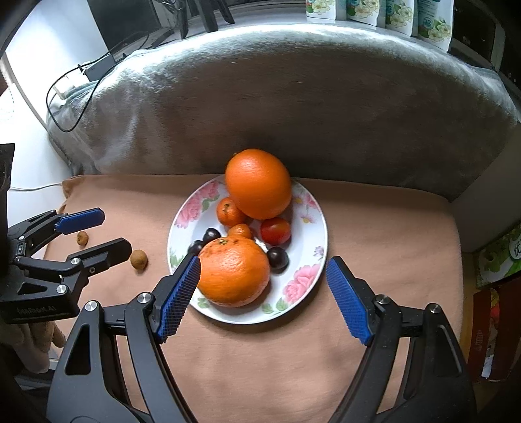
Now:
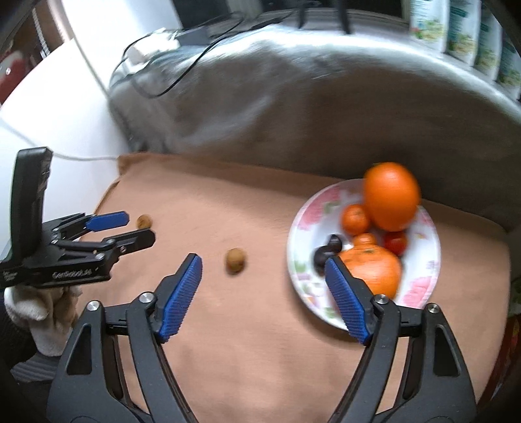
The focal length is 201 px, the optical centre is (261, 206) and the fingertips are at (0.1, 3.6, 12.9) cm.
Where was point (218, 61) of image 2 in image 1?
[102, 93]
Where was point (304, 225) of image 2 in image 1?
[182, 223]
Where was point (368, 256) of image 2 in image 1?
[218, 247]
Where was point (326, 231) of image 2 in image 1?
[205, 226]
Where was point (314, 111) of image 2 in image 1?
[167, 119]
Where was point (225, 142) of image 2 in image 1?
[123, 159]
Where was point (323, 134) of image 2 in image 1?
[183, 137]
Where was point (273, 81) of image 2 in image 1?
[134, 103]
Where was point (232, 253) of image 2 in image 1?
[134, 254]
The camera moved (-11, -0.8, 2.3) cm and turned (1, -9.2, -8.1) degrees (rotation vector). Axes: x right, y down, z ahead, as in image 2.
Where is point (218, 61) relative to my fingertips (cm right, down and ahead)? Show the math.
In image 1: (102, 93)
Lens distortion: too large to triangulate
Estimated depth ≈ 18.2 cm
Right of the camera ≈ -5.0 cm
Down from the camera ≈ -16.7 cm
Offset = (right, down, depth) - fingertips = (-5.0, -16.7, 18.2) - (0.1, 3.6, 12.9) = (-5.1, -20.3, 5.3) cm
Between the fingers? no
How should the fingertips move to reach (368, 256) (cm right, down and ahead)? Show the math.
In image 1: (218, 247)
Lens distortion: too large to triangulate
Estimated depth ≈ 15.5 cm
Right of the camera ≈ 9.5 cm
Down from the camera ≈ 4.4 cm
Offset = (right, down, depth) - fingertips = (9.5, 4.4, 15.5) - (0.1, 3.6, 12.9) = (9.4, 0.8, 2.6) cm
Between the fingers? no
